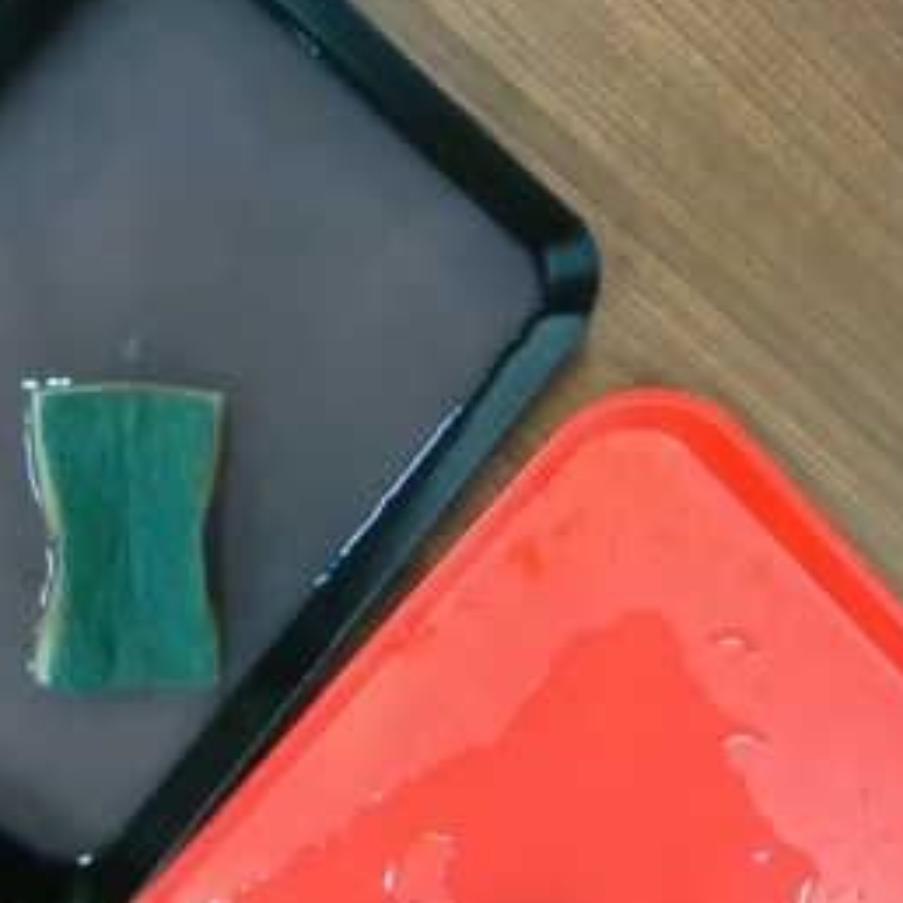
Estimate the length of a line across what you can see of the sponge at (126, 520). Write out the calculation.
Actual span ≈ 9.3 cm
Opposite edges: (126, 383), (126, 687)
Span in the image = 687 - 383 = 304 px
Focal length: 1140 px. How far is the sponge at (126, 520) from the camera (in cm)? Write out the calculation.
Depth = focal length * actual span / span in the image = 1140 * 9.3 / 304 = 34.9 cm
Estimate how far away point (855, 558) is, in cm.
42.0
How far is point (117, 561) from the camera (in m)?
0.339
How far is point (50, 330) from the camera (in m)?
0.347
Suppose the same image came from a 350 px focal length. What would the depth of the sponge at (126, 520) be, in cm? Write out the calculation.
Depth = focal length * actual span / span in the image = 350 * 9.3 / 304 = 10.7 cm
